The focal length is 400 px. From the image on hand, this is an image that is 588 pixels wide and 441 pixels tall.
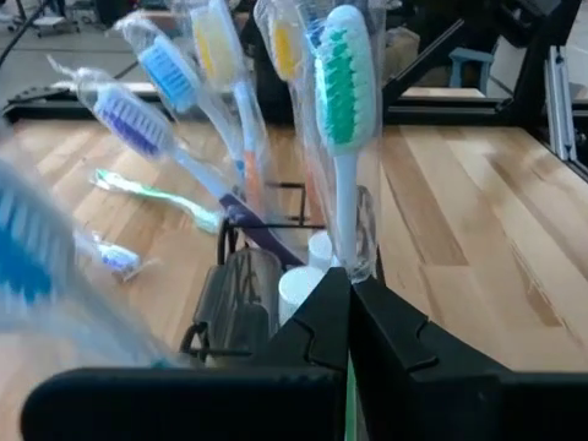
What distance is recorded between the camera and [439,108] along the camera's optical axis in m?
0.58

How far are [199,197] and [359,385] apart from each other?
1.111 feet

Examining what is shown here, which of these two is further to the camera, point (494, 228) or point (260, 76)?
point (260, 76)

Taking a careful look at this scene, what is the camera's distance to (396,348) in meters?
0.06

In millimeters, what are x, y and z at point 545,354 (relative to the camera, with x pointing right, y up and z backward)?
(162, -86, -246)

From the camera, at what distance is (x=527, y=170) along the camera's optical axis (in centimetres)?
45.9

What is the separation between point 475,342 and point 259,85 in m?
0.43

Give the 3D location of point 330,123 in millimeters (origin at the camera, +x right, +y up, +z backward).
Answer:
(9, 23, -93)

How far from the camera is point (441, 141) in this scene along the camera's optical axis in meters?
0.53

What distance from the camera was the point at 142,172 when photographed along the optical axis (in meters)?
0.45

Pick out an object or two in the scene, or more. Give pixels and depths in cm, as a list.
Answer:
- wrapped green-bristled toothbrush [343,110]: 9.2 cm

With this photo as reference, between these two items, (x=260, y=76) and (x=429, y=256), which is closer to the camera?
(x=429, y=256)

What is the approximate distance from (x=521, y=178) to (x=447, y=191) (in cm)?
10.3

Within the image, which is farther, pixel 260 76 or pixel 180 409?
pixel 260 76

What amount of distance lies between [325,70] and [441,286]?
9.77 inches

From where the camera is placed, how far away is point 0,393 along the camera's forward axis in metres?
0.23

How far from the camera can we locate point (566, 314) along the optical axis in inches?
10.81

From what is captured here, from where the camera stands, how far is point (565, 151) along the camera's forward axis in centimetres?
48.6
